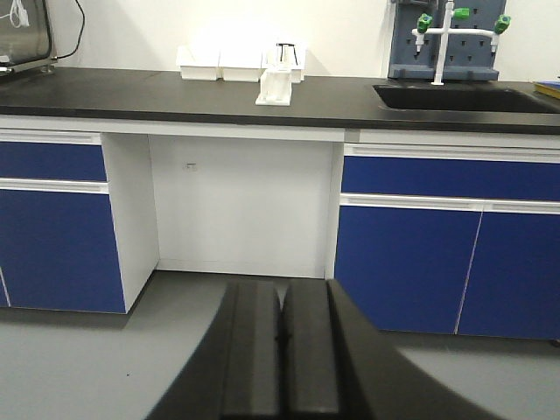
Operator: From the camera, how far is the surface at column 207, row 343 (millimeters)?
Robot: 85mm
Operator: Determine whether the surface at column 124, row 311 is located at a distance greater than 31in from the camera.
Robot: Yes
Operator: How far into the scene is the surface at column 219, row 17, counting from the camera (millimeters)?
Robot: 1729mm
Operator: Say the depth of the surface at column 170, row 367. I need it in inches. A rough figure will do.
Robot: 52in
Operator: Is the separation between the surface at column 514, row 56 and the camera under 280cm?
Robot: Yes
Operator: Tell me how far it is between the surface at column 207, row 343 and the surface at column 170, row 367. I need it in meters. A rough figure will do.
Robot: 1.38m
